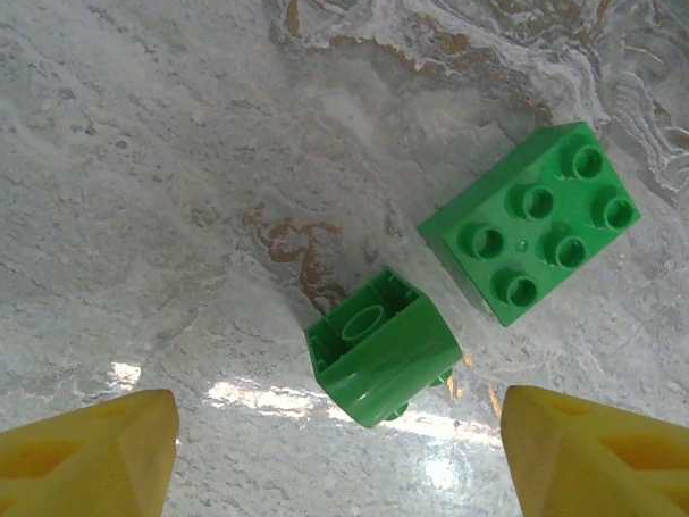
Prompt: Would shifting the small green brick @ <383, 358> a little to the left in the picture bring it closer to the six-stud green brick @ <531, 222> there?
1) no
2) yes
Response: 1)

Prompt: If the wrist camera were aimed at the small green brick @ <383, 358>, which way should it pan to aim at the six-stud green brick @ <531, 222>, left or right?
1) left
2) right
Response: 2)

